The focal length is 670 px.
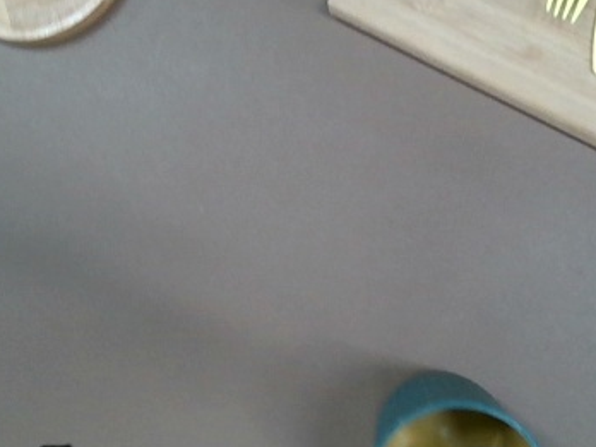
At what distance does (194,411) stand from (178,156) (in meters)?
0.159

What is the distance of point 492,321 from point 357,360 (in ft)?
0.273

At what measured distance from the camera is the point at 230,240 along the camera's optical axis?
41.1cm

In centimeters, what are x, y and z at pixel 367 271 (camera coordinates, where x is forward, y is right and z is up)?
(39.9, 4.2, -2.9)

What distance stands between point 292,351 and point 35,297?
169 millimetres

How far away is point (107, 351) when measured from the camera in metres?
0.417

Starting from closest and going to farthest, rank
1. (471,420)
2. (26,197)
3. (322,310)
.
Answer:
(471,420) → (322,310) → (26,197)

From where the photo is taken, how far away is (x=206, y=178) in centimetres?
41.6

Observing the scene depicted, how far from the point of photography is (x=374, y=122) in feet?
1.326

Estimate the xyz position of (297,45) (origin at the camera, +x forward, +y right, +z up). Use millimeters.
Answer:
(414, 0, 110)

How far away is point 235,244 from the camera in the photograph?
0.411m

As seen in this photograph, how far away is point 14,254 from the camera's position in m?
0.430

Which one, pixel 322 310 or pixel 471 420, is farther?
pixel 322 310

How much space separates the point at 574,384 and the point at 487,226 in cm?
10.4

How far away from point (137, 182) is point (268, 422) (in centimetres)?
16.9

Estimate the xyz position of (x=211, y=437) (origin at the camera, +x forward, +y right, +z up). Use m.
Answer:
(0.405, -0.053, -0.131)

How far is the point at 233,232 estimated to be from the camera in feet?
1.350

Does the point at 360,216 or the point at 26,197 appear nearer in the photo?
the point at 360,216

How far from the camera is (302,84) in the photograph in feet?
1.350

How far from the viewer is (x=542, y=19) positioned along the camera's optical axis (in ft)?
1.241

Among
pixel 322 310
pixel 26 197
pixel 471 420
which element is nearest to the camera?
pixel 471 420

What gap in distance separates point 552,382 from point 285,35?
0.865 ft

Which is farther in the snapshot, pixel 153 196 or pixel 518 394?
pixel 153 196
